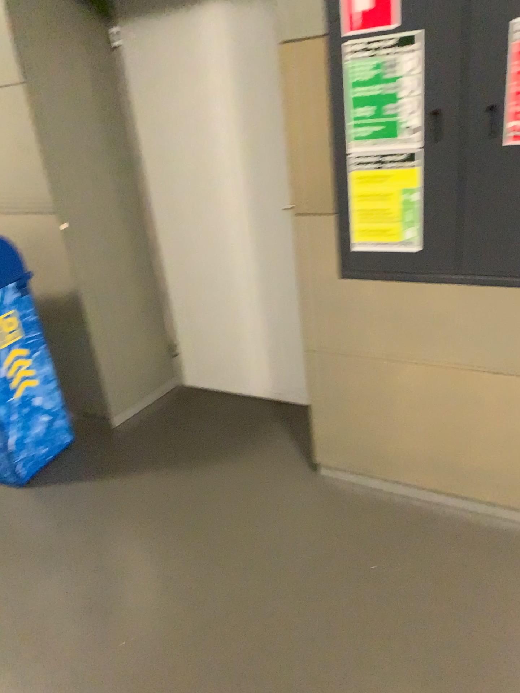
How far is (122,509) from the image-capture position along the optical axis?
7.53ft

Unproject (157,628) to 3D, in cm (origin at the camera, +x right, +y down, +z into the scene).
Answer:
(-31, 89, 176)

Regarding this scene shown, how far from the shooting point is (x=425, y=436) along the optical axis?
204cm

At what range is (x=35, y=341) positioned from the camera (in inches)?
97.6

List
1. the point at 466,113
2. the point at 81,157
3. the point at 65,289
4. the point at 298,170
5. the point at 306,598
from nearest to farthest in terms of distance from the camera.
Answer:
the point at 466,113, the point at 306,598, the point at 298,170, the point at 81,157, the point at 65,289

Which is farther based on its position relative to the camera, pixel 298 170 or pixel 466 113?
pixel 298 170

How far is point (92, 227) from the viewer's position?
8.34ft

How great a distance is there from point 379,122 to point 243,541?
147 cm

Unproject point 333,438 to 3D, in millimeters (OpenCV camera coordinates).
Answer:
(292, 392, 2258)

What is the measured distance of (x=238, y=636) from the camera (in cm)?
170

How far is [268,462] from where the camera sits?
248cm

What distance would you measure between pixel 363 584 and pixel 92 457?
1399 mm

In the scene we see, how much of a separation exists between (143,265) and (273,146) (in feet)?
2.92

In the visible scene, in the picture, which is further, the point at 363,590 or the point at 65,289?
the point at 65,289

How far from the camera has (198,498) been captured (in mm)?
2309

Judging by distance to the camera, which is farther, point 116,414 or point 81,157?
point 116,414

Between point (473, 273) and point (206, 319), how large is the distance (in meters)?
1.57

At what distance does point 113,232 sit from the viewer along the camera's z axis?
2656 millimetres

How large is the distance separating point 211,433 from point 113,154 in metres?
1.36

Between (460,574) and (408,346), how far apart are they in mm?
738

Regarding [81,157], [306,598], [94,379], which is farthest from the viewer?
[94,379]

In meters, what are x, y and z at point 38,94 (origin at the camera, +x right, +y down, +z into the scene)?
(-0.87, -0.96, 2.26)

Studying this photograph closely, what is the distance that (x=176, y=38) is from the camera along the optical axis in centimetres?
242
